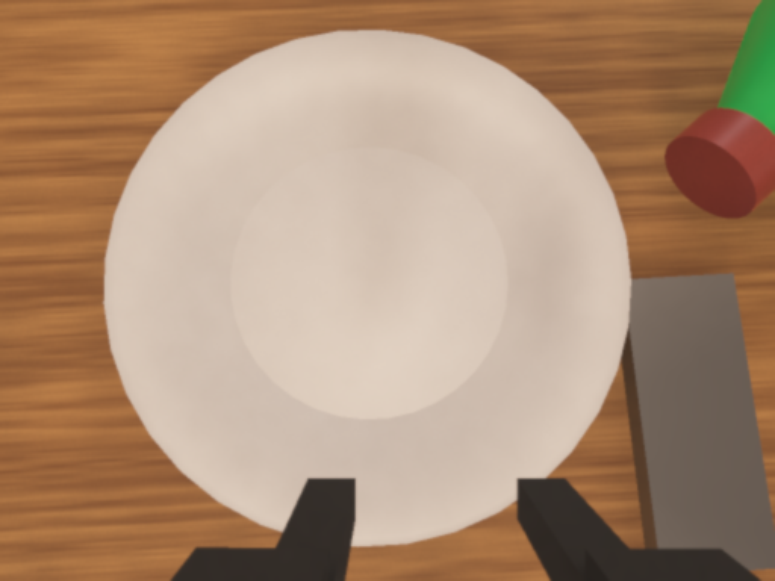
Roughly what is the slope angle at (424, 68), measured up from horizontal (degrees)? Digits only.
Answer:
19
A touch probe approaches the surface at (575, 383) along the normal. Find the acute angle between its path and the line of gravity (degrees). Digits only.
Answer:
19
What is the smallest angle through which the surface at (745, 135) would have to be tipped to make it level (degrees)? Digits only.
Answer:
11
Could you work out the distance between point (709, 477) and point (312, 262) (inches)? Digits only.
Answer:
5.3
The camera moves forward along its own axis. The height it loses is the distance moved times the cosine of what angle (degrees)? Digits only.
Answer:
10
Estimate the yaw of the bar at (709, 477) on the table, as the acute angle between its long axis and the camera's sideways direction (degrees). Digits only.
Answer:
86
